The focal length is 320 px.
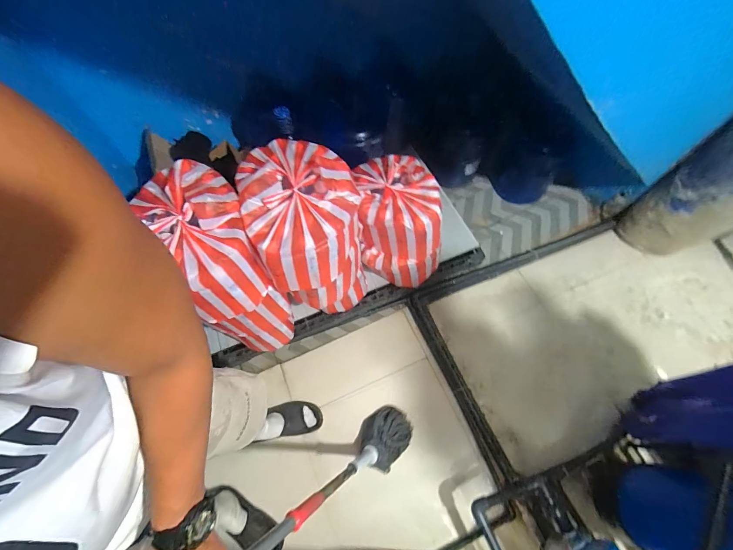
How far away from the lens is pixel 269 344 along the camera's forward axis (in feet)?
3.779

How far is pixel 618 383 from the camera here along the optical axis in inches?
49.33

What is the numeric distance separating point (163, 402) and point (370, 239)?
0.813m

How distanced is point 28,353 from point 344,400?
3.979ft

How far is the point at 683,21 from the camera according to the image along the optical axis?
649 mm

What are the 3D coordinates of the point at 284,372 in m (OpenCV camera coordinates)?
(-0.341, 0.404, 1.335)

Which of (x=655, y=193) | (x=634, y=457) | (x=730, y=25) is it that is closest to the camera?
(x=730, y=25)

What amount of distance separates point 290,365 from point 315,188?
849 mm

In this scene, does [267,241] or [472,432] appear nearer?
[267,241]

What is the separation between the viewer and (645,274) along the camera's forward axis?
1397 millimetres

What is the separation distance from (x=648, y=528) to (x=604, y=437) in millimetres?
279

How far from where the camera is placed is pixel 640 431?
1051 mm

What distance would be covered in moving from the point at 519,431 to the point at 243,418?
0.984m

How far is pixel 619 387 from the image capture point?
1246 millimetres

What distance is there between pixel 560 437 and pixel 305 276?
3.461 ft

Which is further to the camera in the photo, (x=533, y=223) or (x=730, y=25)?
(x=533, y=223)

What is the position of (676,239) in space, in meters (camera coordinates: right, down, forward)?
(1.229, -0.139, 1.281)

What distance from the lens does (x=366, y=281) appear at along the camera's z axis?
1276 millimetres

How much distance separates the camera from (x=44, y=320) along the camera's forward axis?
0.569 ft

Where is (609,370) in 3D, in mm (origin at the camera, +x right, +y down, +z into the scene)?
(965, 379, 1281)

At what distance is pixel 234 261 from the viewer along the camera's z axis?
2.436 ft

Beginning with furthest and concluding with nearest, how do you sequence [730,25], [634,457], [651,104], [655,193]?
[655,193] → [634,457] → [651,104] → [730,25]

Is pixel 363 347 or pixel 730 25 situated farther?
pixel 363 347
